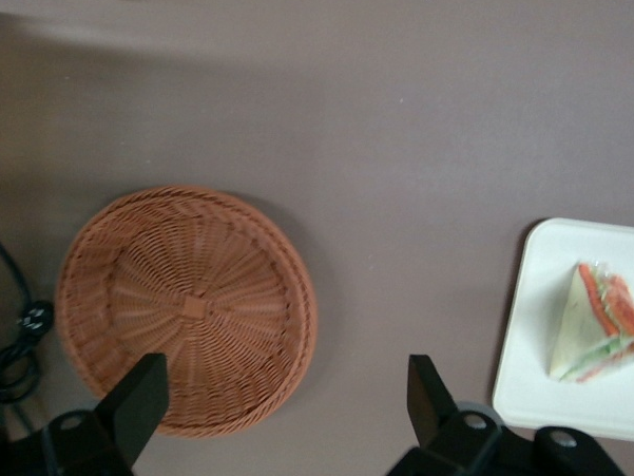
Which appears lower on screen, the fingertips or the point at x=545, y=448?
The point at x=545, y=448 is lower in the picture.

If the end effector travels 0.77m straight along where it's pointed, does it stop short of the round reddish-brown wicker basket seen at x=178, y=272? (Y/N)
N

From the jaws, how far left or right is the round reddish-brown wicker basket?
About 0.153m left, I think.

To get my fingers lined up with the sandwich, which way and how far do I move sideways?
0.305m right, approximately.

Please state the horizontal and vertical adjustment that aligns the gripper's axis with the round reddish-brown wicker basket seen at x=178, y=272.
Shift 0.153m left and 0.052m down.

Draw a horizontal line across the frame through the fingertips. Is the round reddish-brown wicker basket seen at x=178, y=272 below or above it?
The round reddish-brown wicker basket seen at x=178, y=272 appears above the fingertips in the frame.

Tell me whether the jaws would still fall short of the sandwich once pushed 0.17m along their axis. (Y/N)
Y

